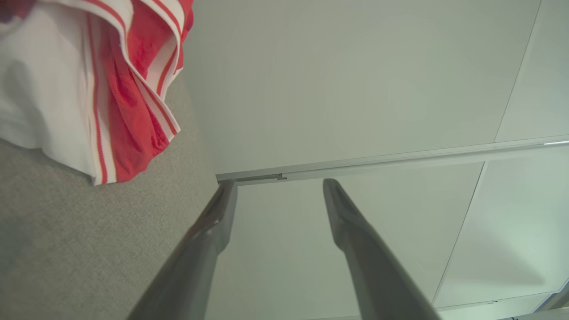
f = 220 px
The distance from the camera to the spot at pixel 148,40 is 5.8 inches.
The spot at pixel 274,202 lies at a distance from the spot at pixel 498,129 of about 33.1 inches.
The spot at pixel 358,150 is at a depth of 29.4 inches.
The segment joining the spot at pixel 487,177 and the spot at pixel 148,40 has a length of 45.1 inches.
